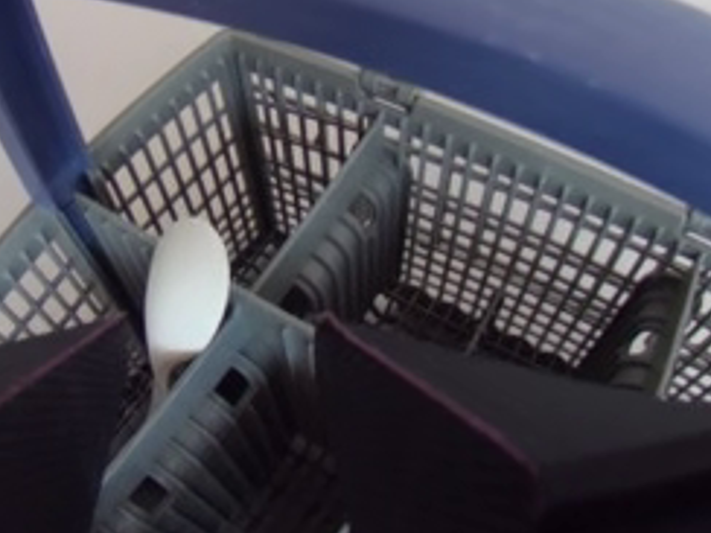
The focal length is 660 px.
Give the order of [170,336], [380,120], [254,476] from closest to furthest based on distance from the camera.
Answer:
[170,336] < [380,120] < [254,476]

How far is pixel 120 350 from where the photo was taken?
0.393 feet

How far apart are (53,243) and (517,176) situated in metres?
0.133

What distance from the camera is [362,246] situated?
203mm

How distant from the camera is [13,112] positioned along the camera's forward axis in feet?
0.428

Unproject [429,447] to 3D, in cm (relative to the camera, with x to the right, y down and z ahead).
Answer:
(1.0, 2.4, 8.5)

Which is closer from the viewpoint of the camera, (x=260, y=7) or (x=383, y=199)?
(x=260, y=7)

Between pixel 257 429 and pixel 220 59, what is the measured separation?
0.117 metres

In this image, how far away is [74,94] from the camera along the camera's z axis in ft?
1.139

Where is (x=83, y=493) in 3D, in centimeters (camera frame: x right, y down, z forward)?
(-4.4, 4.0, 10.1)

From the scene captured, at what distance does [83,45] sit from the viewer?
0.369 m

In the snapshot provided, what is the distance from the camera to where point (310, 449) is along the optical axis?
0.238 meters

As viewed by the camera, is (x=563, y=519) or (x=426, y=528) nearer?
(x=563, y=519)

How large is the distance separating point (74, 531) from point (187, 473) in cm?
8.5

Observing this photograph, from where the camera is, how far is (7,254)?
0.163m

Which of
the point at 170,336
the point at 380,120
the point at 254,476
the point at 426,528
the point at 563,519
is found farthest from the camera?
the point at 254,476

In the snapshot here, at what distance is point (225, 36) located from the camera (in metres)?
0.195

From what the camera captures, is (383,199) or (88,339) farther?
(383,199)

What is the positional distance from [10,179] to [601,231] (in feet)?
0.951

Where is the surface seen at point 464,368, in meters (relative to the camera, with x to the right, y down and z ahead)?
(0.016, 0.015, 0.096)

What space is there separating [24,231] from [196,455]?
0.259ft

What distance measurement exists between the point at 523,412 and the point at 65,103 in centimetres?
12.5

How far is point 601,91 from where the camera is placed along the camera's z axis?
0.201 feet
